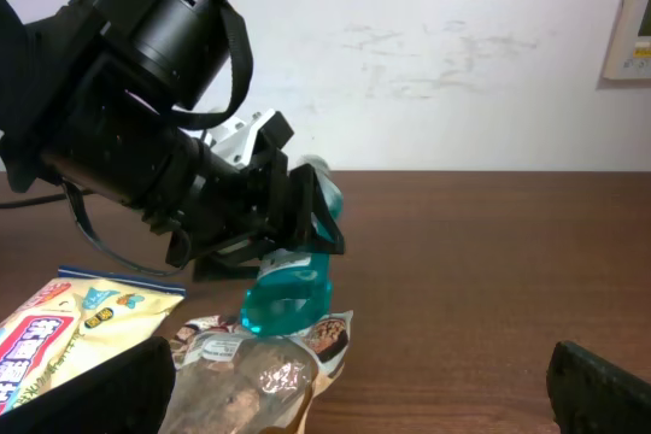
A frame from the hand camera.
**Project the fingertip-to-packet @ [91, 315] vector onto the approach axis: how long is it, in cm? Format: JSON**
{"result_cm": 16.5}

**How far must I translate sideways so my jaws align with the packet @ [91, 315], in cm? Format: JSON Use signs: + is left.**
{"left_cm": 20.7}

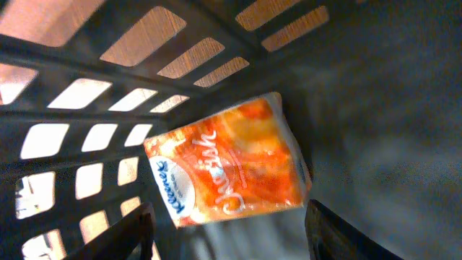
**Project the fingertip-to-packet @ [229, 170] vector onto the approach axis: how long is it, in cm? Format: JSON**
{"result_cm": 1.8}

